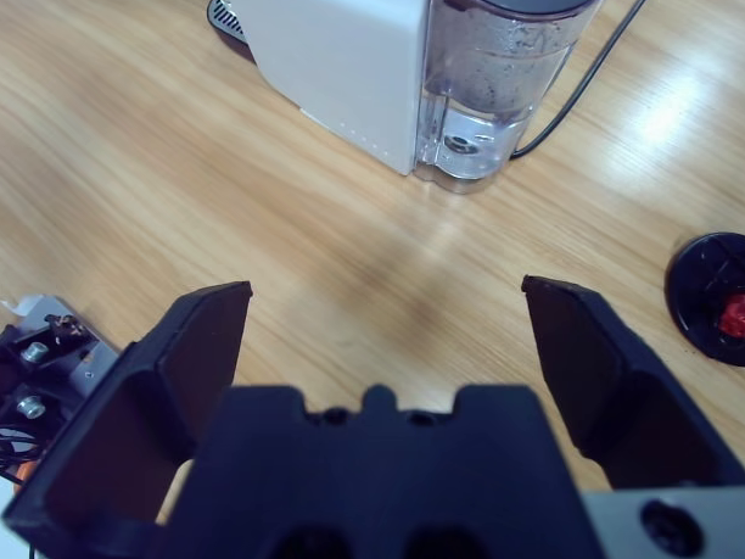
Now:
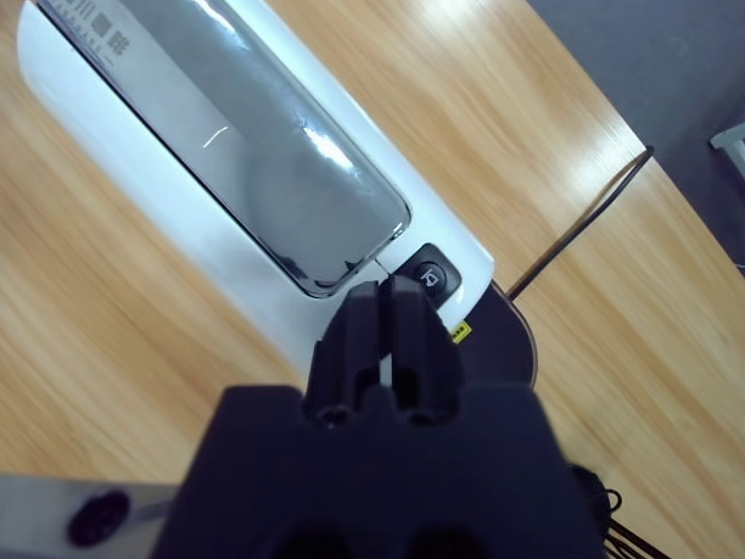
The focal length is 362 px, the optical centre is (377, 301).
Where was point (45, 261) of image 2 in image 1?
[145, 139]
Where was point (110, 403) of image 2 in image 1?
[210, 247]
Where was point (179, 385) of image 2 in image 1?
[271, 220]
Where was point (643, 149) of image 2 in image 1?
out of view
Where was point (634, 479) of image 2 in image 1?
out of view
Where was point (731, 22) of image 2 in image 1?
out of view
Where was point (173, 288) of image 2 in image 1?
[254, 138]
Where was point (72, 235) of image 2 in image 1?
[165, 115]
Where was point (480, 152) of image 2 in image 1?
out of view
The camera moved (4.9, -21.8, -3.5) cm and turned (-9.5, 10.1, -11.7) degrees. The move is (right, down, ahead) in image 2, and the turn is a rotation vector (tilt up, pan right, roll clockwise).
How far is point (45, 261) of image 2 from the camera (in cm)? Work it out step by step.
Same point in image 1: (145, 139)
Lens distortion: small
Corrected for the turn = (145, 139) rotated by (9.5, -10.1, 11.7) degrees = (64, -37)
Disparity in y = -37 − 261 = -298 px
Pixels from centre = -37 − 301 = -338 px
Depth = (focal length × move down − pixels from centre × move ahead) ÷ disparity = (362 × (-21.8) − (-338) × (-3.5)) ÷ (-298) = (-7891.6 − 1183) ÷ (-298) = -9074.6 ÷ (-298) = 30.5 cm
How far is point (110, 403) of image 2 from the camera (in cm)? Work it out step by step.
Same point in image 1: (210, 247)
Lens distortion: small
Corrected for the turn = (210, 247) rotated by (9.5, -10.1, 11.7) degrees = (138, 128)
Disparity in y = 128 − 403 = -275 px
Pixels from centre = 128 − 301 = -173 px
Depth = (focal length × move down − pixels from centre × move ahead) ÷ disparity = (362 × (-21.8) − (-173) × (-3.5)) ÷ (-275) = (-7891.6 − 605.5) ÷ (-275) = -8497.1 ÷ (-275) = 30.9 cm
